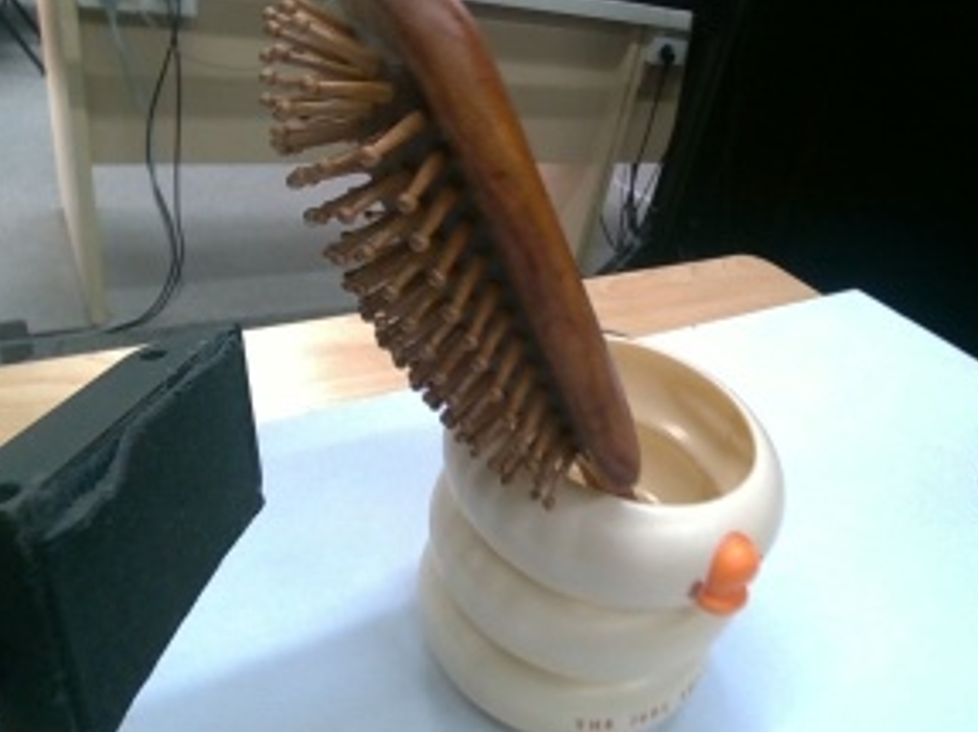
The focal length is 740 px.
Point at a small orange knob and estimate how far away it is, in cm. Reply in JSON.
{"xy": [730, 573], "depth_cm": 18.7}
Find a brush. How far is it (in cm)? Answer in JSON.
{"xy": [502, 219], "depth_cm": 12.3}
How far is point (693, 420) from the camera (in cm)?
24.3
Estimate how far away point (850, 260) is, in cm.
132.0
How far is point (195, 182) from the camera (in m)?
1.72
